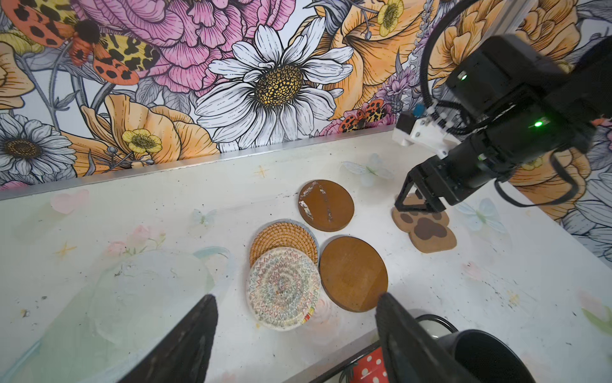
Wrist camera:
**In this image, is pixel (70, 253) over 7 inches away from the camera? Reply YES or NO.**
YES.

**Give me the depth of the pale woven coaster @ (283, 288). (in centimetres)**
31.0 centimetres.

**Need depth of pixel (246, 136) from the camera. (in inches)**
19.9 inches.

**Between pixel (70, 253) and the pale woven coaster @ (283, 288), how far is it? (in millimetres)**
320 millimetres.

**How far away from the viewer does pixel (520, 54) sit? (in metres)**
0.218 metres.

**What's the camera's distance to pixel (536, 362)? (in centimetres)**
30.2 centimetres.

